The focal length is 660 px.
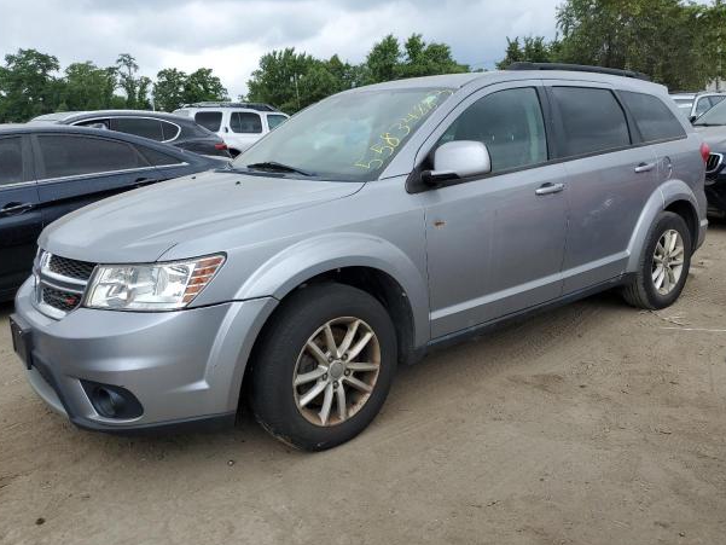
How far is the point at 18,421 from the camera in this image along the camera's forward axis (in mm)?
3407

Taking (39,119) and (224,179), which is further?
(39,119)

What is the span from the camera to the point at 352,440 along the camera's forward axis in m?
3.09

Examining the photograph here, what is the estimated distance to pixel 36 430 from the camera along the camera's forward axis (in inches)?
130

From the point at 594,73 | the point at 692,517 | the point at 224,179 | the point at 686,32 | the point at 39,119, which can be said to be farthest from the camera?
the point at 686,32

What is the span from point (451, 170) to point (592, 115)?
63.4 inches

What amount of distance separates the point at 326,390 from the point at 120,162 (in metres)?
3.66

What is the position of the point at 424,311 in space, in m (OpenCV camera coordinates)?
(0.30, 0.19, 3.27)

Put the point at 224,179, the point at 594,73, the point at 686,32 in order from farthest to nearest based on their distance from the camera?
the point at 686,32 > the point at 594,73 > the point at 224,179

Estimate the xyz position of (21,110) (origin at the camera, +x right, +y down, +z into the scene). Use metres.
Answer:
(-35.16, -16.65, 68.50)

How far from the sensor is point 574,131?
4068 millimetres

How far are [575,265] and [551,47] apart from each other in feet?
121

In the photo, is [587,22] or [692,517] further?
[587,22]

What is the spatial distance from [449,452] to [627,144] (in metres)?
2.58

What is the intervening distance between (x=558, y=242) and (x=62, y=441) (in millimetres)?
2840

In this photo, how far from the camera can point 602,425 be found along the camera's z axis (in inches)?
126

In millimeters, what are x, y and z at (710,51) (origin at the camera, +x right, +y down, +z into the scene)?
(16748, -10641, 31704)

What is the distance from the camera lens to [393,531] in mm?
2452

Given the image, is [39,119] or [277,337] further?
[39,119]

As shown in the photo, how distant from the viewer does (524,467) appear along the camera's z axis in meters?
2.85

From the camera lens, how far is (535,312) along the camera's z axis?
391cm

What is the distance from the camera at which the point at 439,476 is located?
2793 mm

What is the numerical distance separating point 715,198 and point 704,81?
30282 mm
